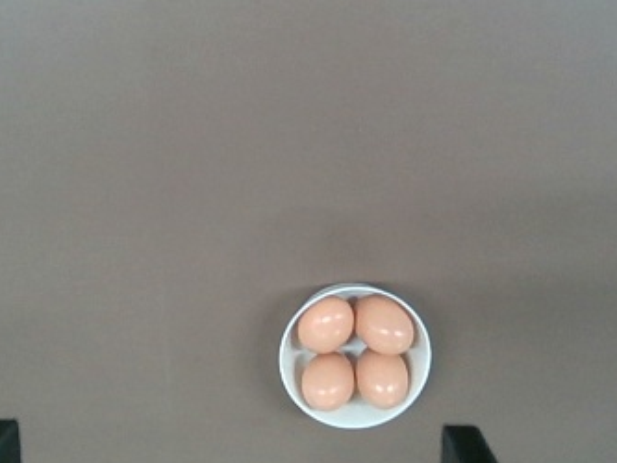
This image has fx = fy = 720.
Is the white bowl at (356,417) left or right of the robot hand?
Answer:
right
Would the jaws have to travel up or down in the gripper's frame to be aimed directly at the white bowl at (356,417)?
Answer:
down
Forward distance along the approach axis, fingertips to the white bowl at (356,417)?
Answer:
38.4cm
